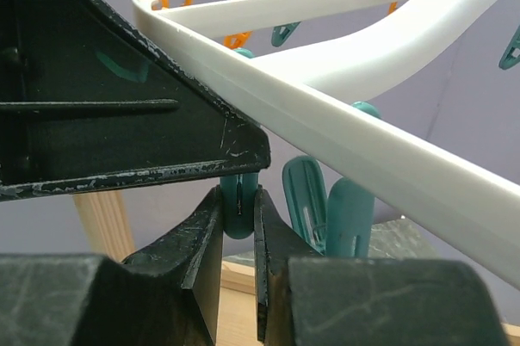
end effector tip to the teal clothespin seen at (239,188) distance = 0.7 in
